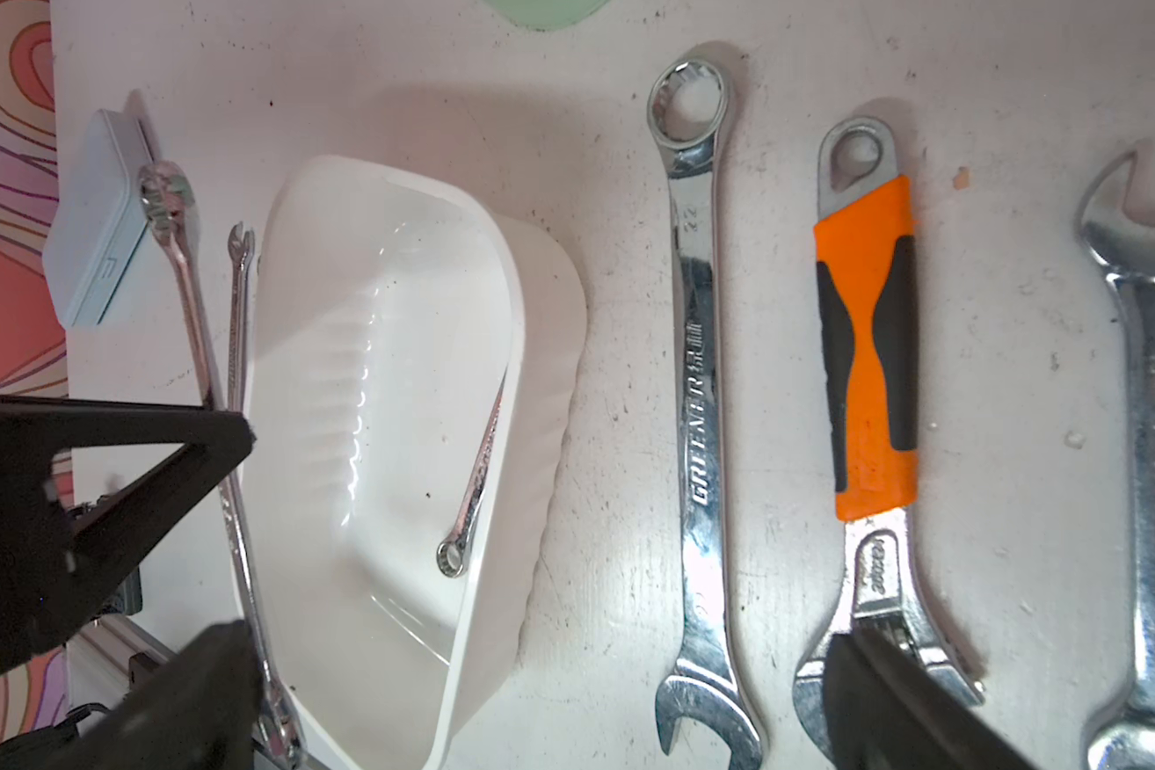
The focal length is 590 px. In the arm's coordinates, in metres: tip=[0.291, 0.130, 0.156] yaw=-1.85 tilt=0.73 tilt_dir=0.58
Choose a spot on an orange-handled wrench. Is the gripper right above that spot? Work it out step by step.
Orange-handled wrench: pixel (866, 347)
Spot straight below the gripper: (786, 471)
Error right in the image ≈ 0.028 m
Error up in the image ≈ 0.044 m
Image right, in the arm's axes = (cos(yaw), sin(yaw)) = (cos(-1.85), sin(-1.85)) = (-0.276, -0.961)
Image up, in the arm's axes = (-sin(yaw), cos(yaw)) = (0.961, -0.276)
Move = error right · image right + error up · image up = 0.028 · (-0.276, -0.961) + 0.044 · (0.961, -0.276) = (0.035, -0.039) m
New position = tip + move = (0.291, 0.130) + (0.035, -0.039) = (0.326, 0.091) m
Length of the move = √(0.035² + (-0.039)²) = 0.052 m
Lined up (within 0.02 m)? 0.052 ≥ 0.02, so no
